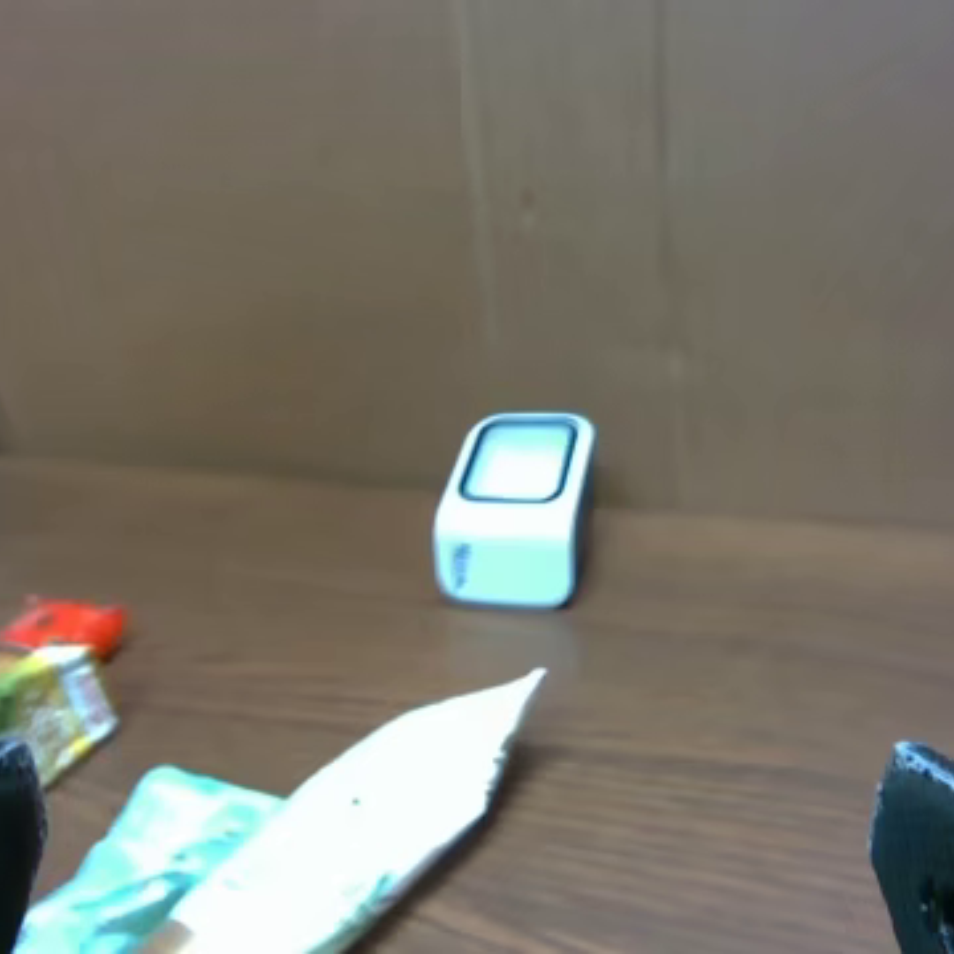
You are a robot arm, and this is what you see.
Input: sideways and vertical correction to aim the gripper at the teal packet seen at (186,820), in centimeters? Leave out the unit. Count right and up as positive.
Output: -11.9, -22.6
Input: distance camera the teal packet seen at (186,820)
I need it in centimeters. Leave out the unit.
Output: 37.9
